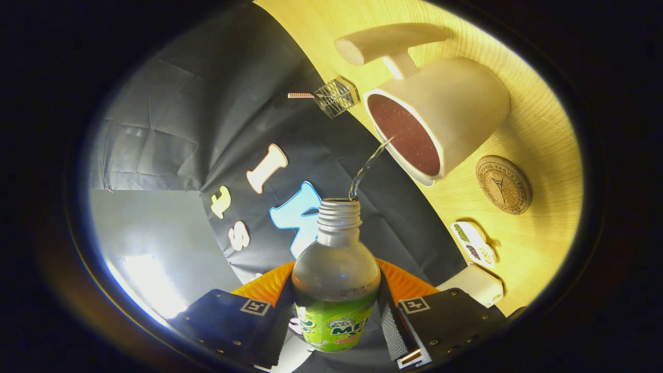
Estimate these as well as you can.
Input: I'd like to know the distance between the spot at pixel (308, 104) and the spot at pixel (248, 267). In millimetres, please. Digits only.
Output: 1128
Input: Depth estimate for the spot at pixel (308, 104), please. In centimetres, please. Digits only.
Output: 75.8
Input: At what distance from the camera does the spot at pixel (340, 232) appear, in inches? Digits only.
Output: 4.0
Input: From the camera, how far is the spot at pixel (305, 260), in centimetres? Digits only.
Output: 10.3
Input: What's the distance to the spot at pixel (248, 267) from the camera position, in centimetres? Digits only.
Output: 85.7
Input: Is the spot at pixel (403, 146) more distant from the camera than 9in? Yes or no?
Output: No
